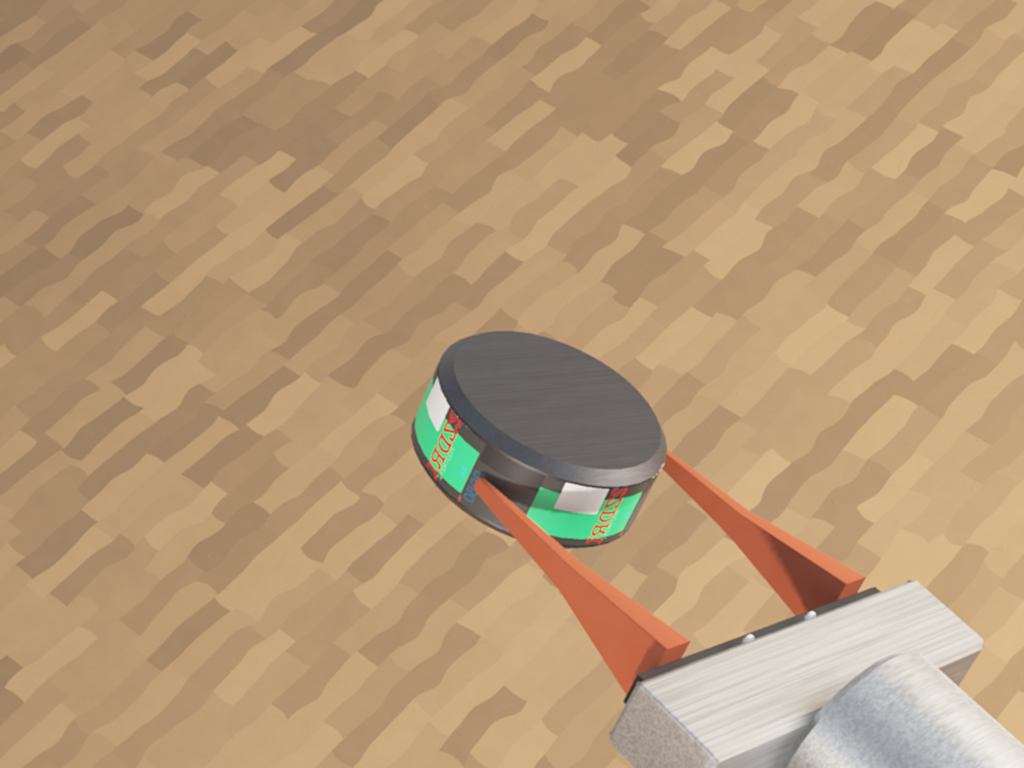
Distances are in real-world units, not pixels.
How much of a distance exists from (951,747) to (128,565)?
1742 mm

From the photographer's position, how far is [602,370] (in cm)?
84.7

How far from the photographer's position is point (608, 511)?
2.629ft

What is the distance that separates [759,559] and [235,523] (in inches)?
63.65

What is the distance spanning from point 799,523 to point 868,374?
20.3cm

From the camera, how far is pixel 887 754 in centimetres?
71.6

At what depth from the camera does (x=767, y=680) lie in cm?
73.8

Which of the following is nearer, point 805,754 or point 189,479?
point 805,754

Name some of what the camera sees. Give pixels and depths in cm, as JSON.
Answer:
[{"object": "can", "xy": [539, 436], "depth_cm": 79.4}]

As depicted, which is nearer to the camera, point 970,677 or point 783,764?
point 783,764

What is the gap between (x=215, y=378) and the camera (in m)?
2.530

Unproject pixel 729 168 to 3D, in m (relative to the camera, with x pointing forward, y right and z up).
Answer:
(2.650, 0.242, 0.239)

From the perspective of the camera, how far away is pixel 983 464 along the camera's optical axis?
2342mm

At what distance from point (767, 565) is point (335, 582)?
1.541 m

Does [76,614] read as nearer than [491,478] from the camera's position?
No

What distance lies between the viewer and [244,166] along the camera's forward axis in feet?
8.989

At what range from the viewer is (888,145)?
264.6 cm

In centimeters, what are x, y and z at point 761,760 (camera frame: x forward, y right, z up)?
(72.3, 7.6, -11.4)
